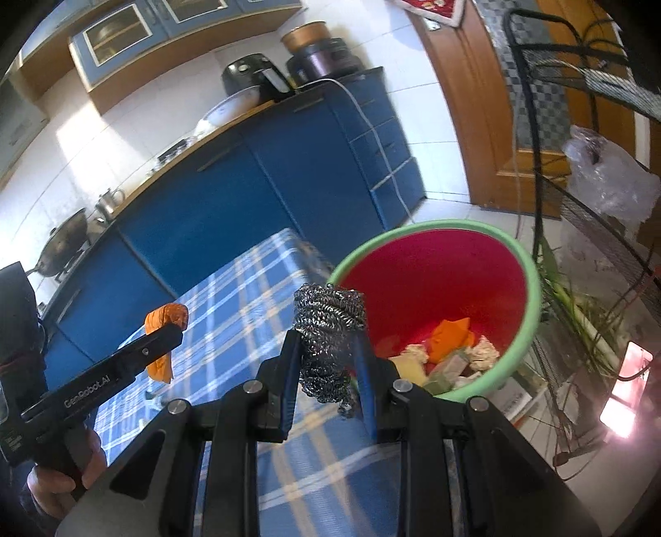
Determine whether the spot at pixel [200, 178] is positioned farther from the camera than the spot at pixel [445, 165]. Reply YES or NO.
NO
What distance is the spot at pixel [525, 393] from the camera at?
28.8 centimetres
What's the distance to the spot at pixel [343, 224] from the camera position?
102.7 centimetres
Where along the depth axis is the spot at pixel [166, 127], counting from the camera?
86.8 centimetres
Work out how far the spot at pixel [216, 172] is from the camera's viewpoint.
66.2 centimetres
